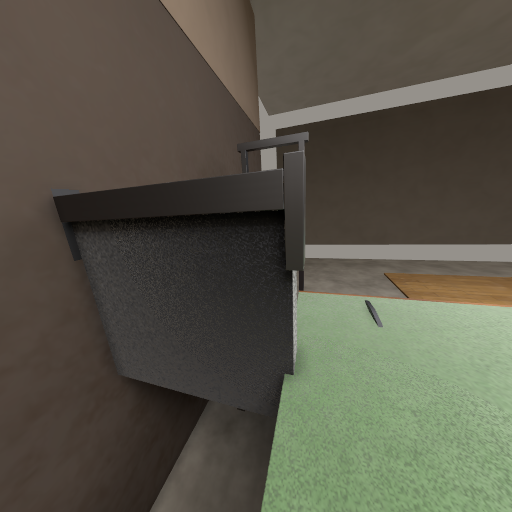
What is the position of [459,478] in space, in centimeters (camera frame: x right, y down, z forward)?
(25.7, 28.1, 23.3)

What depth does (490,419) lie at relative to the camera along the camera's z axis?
0.958 feet

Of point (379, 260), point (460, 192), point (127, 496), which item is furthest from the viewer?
point (460, 192)

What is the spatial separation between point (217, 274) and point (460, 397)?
0.491m

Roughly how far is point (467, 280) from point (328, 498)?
11.219 ft

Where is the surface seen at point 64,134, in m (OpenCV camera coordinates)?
(-0.467, -0.296, 0.451)

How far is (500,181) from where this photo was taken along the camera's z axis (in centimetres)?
378.2

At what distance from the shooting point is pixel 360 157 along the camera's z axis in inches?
171.43

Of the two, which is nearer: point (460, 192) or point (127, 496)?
point (127, 496)

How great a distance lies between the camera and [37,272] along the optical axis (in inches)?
16.17

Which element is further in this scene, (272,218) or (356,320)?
(356,320)

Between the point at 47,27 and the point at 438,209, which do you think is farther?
the point at 438,209

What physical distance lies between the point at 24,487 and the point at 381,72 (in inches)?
189.02

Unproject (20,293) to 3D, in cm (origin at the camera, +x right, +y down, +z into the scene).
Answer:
(-49.3, 7.9, 38.7)

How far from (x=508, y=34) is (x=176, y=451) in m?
5.287

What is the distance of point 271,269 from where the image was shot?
1.120 feet

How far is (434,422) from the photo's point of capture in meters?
0.293

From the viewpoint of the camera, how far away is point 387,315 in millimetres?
570

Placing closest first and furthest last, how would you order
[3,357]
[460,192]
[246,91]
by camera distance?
[3,357] → [246,91] → [460,192]

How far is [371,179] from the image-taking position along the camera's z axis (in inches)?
173.38

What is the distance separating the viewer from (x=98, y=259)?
0.472m

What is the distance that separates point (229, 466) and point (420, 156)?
5.815m

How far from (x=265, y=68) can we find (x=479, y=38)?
2.712 meters
